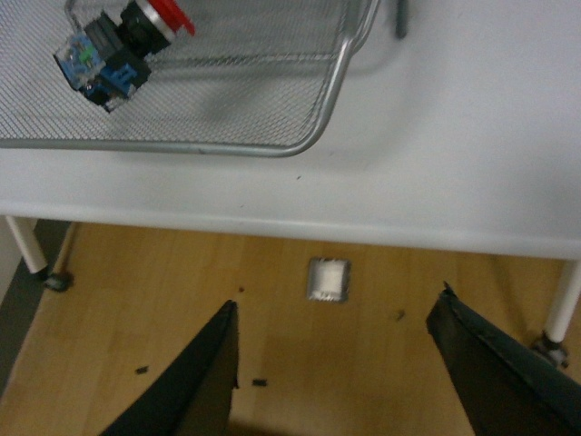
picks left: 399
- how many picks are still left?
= There are 399 picks left.
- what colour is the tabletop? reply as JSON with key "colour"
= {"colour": "white"}
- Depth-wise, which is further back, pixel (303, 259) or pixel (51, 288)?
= pixel (51, 288)
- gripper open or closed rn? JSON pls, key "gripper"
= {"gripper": "open"}
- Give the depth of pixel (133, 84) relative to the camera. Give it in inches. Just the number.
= 8.6
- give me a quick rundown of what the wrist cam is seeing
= The camera looks down past two dark gripper fingers at the edge of a white table with a metal mesh tray on it. A black and blue part with a red cap sits in the tray. Below the table is a brown wood-look floor with a small silvery square and a few dark bits on it.
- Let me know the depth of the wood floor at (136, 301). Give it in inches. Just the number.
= 46.7
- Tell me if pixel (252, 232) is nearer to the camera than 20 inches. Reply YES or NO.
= YES.
